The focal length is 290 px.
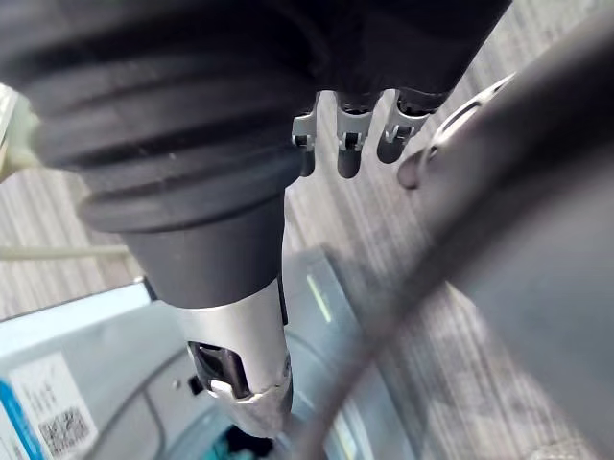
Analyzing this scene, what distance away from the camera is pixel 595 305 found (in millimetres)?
118

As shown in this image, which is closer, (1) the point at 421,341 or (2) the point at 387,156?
(2) the point at 387,156

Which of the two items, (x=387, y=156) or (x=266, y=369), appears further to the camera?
(x=387, y=156)

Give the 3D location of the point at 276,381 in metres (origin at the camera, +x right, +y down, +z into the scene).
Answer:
(-0.006, 0.038, 0.077)

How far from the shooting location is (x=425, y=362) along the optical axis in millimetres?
593

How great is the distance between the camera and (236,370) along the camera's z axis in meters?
0.070

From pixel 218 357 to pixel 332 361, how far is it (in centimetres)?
41.2

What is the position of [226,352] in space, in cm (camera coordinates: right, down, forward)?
(-1.7, 2.6, 6.7)

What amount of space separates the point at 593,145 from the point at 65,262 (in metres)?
1.324

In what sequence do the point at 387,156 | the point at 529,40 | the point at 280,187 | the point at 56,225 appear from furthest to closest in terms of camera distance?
1. the point at 56,225
2. the point at 529,40
3. the point at 387,156
4. the point at 280,187

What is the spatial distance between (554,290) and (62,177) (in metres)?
1.251

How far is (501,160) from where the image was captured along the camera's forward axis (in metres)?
0.163

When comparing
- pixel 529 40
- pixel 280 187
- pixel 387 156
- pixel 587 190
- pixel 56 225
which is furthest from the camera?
pixel 56 225

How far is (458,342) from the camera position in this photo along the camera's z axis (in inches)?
22.30

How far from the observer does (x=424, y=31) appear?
61 mm

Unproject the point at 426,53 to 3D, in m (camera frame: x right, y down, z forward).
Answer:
(0.030, -0.045, 0.069)

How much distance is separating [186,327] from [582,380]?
0.176m

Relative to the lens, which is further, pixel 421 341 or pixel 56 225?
pixel 56 225

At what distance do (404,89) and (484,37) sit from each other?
0.085ft

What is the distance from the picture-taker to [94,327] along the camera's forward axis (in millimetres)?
214

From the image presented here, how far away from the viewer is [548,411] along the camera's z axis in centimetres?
52.0

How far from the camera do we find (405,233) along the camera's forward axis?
22.70 inches

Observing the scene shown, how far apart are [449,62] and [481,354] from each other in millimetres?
627
